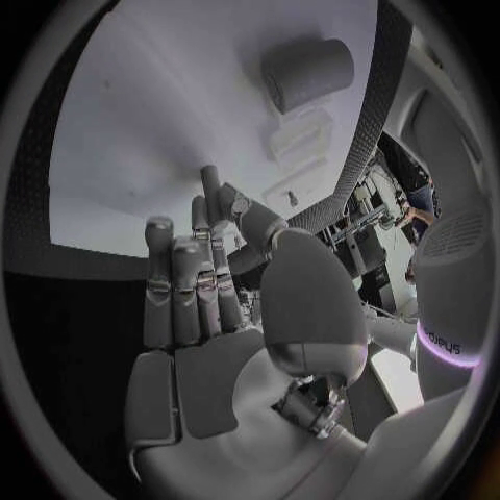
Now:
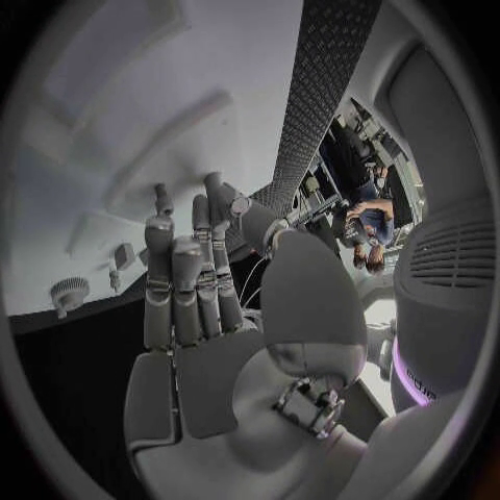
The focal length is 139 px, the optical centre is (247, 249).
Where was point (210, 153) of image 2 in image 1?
[312, 179]
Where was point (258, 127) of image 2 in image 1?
[332, 167]
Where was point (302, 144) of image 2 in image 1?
[352, 170]
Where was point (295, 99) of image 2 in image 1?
[350, 151]
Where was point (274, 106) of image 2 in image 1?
[340, 157]
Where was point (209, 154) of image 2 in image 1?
[311, 179]
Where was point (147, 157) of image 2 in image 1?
[291, 178]
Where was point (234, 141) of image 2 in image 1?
[322, 173]
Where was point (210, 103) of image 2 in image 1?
[319, 160]
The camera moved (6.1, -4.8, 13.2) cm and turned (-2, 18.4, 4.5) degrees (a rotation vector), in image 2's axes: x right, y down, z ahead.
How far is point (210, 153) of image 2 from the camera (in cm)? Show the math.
In image 1: (312, 179)
Lens distortion: too large to triangulate
Depth by eye ≈ 10.2 cm
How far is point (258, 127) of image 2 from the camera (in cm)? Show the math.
In image 1: (332, 167)
Lens distortion: too large to triangulate
Depth by eye ≈ 10.5 cm
